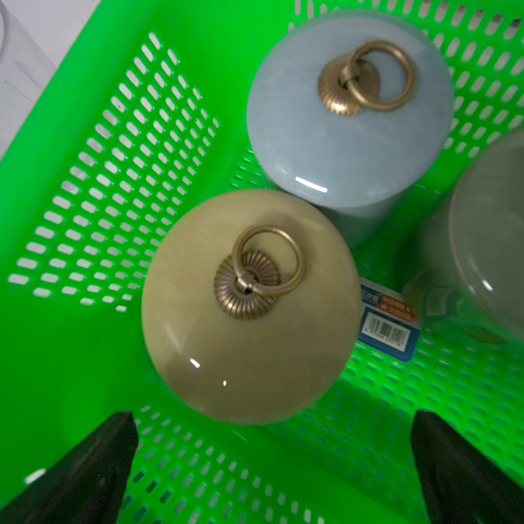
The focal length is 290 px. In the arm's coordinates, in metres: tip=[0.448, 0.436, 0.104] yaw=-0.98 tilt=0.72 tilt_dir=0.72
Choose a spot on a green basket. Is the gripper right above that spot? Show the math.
Green basket: pixel (26, 359)
Going straight down, the gripper lands at: (271, 427)
Offset right in the image ≈ -0.104 m
Offset up in the image ≈ 0.018 m
Image right, in the arm's axes = (cos(yaw), sin(yaw)) = (cos(-0.98), sin(-0.98)) = (0.557, -0.830)
Image up, in the arm's axes = (-sin(yaw), cos(yaw)) = (0.830, 0.557)
Move = offset right * image right + offset up * image up = -0.104 * (0.557, -0.830) + 0.018 * (0.830, 0.557) = (-0.043, 0.096) m
Target = tip + move = (0.448, 0.436) + (-0.043, 0.096) = (0.405, 0.532) m
Distance to move = sqrt((-0.043)^2 + 0.096^2) = 0.105 m
Lined up (within 0.02 m)? 0.105 >= 0.02, so no
